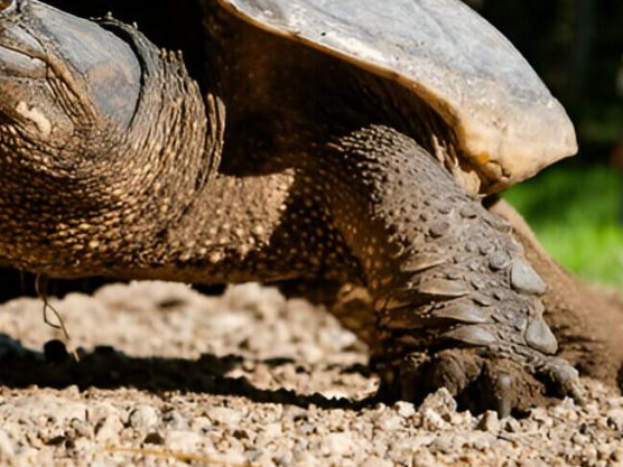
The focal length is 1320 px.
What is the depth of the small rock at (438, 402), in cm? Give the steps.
Opposite edges: (424, 413), (448, 391)
True size ≈ 6.3 cm
Size in pixels = sqrt((448 - 424)^2 + (413 - 391)^2) = 33 px
Distance from the camera = focal length * true size / size in pixels = 1320 * 6.3 / 33 = 252.0 cm
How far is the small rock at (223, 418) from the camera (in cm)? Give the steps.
Opposite edges: (204, 411), (242, 419)
True size ≈ 7.0 cm
Size in pixels = sqrt((242 - 204)^2 + (419 - 411)^2) = 39 px
Distance from the camera = focal length * true size / size in pixels = 1320 * 7.0 / 39 = 236.9 cm
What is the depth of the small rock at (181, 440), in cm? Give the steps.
Opposite edges: (163, 441), (203, 442)
True size ≈ 6.4 cm
Size in pixels = sqrt((203 - 163)^2 + (442 - 441)^2) = 40 px
Distance from the camera = focal length * true size / size in pixels = 1320 * 6.4 / 40 = 211.2 cm
